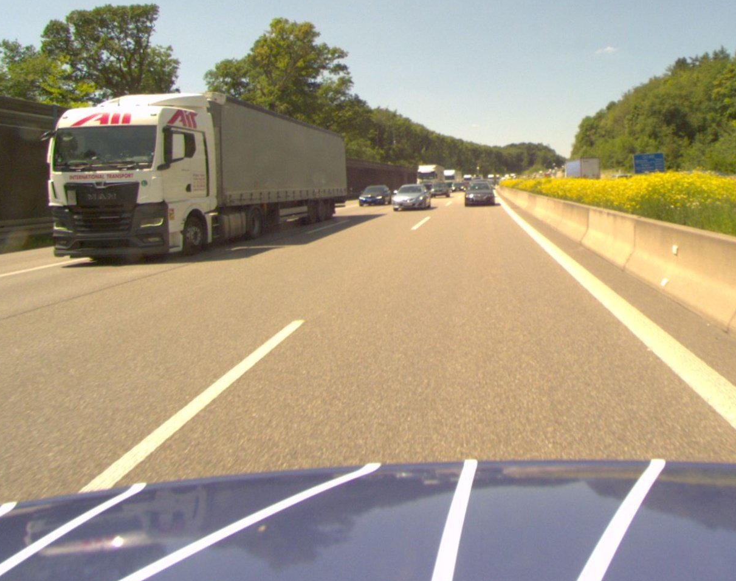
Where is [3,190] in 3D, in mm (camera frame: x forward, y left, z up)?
(20233, 11503, 3499)

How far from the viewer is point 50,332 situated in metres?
7.74

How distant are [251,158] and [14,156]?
30.0 feet

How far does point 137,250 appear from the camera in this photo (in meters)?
12.8

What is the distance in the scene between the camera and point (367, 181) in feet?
239

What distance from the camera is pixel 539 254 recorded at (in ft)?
37.6

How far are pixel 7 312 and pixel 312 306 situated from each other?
4527 mm

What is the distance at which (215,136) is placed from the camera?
1474 centimetres

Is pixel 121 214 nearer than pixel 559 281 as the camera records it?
No

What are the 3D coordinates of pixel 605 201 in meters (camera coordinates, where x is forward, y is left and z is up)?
(10.59, -4.90, 1.78)

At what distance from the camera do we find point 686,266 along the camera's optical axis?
19.2ft

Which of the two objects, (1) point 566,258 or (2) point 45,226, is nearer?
(1) point 566,258

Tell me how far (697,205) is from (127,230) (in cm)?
1115

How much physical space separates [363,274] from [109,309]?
12.7 feet

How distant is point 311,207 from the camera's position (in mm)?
22328

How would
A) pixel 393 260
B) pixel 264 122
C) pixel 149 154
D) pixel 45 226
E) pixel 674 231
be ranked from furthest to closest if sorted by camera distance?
pixel 45 226 > pixel 264 122 > pixel 149 154 > pixel 393 260 > pixel 674 231

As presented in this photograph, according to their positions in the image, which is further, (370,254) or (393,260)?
(370,254)

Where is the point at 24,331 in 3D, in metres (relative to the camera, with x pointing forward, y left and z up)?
(7.96, 4.08, -0.38)

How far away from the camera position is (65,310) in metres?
9.07

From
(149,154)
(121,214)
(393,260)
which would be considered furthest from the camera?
(149,154)

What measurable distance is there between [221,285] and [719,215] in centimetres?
805

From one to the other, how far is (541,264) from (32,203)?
1859 centimetres

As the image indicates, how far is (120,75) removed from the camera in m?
70.8
